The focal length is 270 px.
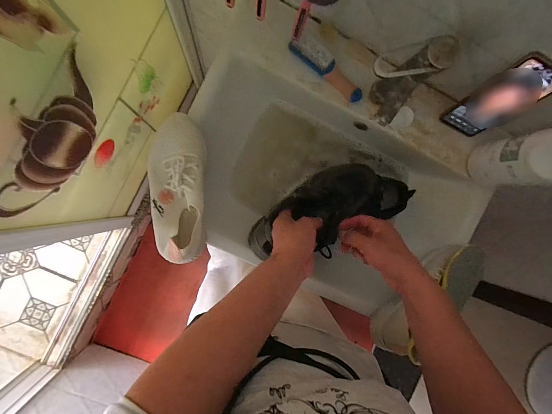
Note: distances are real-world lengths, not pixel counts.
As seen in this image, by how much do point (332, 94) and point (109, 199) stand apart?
0.688 metres

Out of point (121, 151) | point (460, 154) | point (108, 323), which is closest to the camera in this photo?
point (460, 154)

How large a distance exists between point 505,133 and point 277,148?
471 mm

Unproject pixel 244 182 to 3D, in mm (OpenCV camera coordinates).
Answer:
(-70, -54, 607)

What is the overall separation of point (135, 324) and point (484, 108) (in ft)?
5.052

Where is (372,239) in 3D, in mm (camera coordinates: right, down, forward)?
(135, 45, 382)

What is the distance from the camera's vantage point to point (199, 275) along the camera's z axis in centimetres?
132.3

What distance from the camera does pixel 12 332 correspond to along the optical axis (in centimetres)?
108.3

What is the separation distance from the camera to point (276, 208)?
1.495 ft

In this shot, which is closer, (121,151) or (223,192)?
(223,192)

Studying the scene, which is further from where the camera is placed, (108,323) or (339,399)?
(108,323)

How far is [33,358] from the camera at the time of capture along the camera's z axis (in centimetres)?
108.1

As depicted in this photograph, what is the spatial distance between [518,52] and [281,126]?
0.409 meters

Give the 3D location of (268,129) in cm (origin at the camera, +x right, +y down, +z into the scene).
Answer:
(-1.7, -17.3, 61.5)

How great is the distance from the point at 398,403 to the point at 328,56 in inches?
20.00

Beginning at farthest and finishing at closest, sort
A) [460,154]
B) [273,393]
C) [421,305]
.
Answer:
[460,154], [421,305], [273,393]

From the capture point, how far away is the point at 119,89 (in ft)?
1.941

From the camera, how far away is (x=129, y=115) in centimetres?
68.5

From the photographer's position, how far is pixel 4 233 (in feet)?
1.582

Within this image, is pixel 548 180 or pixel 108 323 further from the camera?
pixel 108 323

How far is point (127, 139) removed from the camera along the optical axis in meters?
0.737

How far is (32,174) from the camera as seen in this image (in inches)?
18.45

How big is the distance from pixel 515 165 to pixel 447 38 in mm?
246
